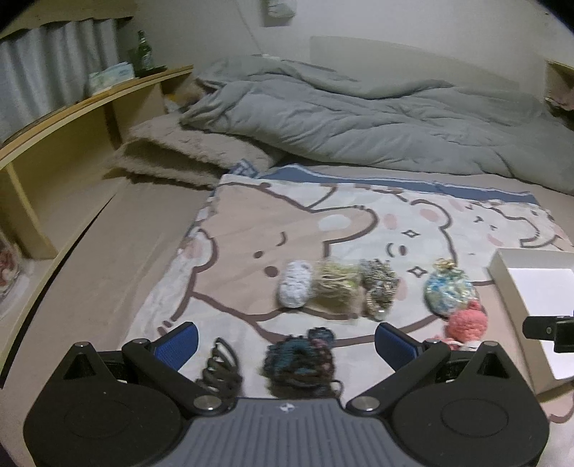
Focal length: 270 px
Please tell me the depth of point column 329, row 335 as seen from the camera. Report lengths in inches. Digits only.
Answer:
12.6
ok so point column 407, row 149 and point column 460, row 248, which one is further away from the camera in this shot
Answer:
point column 407, row 149
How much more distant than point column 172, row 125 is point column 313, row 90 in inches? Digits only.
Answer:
6.6
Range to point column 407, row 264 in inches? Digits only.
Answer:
17.2
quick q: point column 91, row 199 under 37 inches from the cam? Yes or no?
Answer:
Yes.
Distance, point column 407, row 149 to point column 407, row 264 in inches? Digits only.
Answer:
18.4
